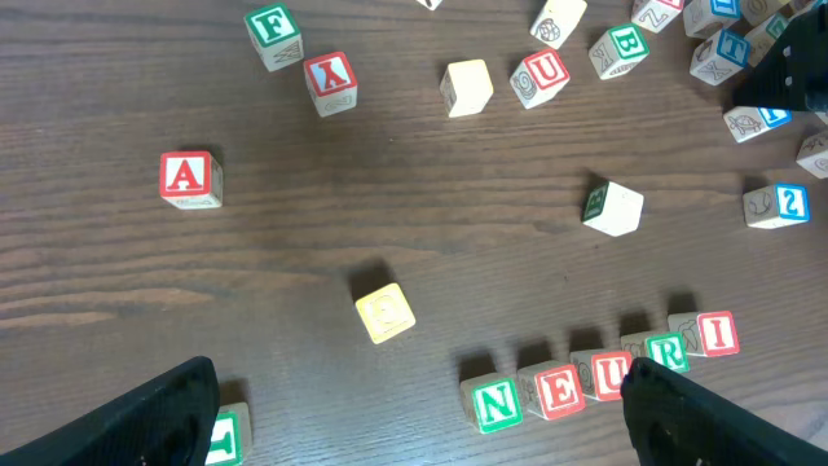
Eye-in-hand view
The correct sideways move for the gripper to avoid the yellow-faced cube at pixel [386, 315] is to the right.
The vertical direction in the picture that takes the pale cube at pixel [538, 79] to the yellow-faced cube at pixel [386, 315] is down.
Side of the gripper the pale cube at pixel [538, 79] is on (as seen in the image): right
